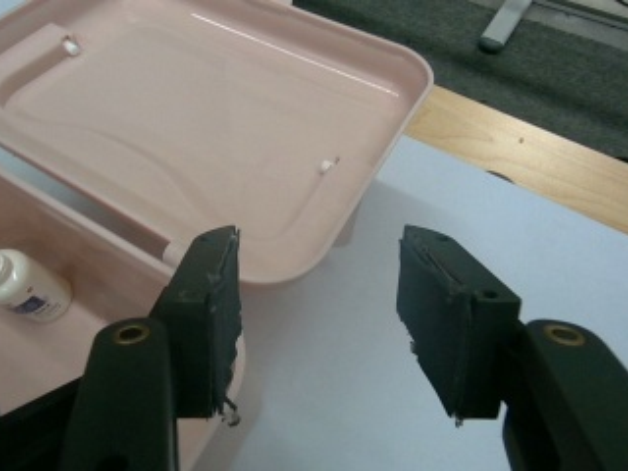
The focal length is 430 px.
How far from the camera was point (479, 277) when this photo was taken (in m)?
0.08

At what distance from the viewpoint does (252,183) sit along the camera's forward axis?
20.0 centimetres

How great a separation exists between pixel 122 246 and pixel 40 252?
0.17m

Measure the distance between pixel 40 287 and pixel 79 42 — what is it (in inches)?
5.80

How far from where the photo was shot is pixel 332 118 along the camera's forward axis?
223 millimetres

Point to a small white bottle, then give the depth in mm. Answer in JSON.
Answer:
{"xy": [10, 281], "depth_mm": 213}

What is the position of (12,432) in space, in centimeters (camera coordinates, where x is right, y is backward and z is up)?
(-4.1, -5.5, -2.7)

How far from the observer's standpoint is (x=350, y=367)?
0.827ft

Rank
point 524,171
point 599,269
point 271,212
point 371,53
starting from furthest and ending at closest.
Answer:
point 524,171
point 599,269
point 371,53
point 271,212

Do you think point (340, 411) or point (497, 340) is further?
point (340, 411)

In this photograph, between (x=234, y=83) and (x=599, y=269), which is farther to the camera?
(x=599, y=269)

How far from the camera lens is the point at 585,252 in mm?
290

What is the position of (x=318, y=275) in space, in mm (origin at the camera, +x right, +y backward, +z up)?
(3, -277, -26)

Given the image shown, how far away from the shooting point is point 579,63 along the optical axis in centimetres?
123.4

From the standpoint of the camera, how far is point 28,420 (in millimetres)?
56

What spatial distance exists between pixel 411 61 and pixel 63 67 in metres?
0.19

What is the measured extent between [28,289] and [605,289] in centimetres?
34.3

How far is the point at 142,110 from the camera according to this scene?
0.22 metres
